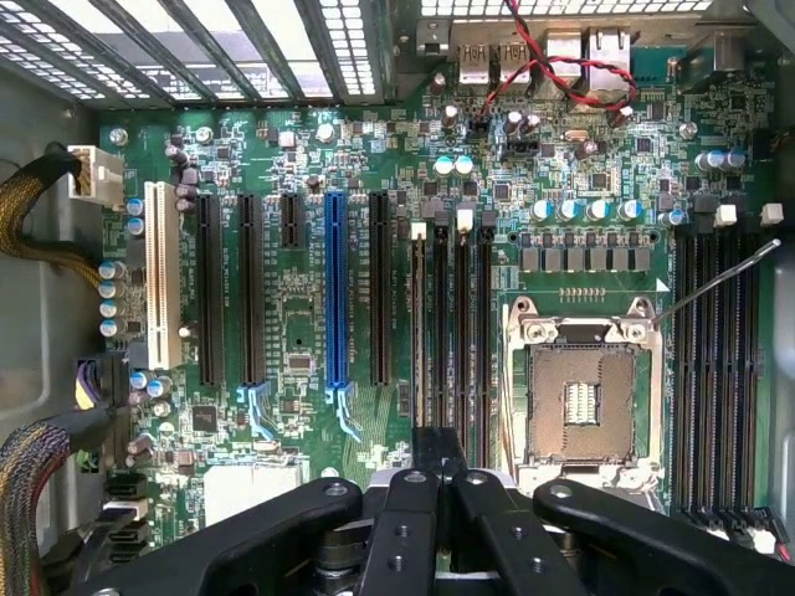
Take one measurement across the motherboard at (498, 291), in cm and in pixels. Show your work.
Actual size ~ 31.7 cm
Edges: (103, 312), (770, 278)
Apparent size = sqrt((770 - 103)**2 + (312 - 278)**2) = 668 px
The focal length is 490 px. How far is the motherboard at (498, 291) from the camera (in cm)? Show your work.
Distance from the camera = focal length * actual size / apparent size = 490 * 31.7 / 668 = 23.3 cm
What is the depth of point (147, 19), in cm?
15.7
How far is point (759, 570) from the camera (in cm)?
7.6
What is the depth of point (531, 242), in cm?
23.2
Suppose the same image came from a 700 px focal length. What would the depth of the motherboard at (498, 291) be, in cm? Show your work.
Distance from the camera = focal length * actual size / apparent size = 700 * 31.7 / 668 = 33.2 cm
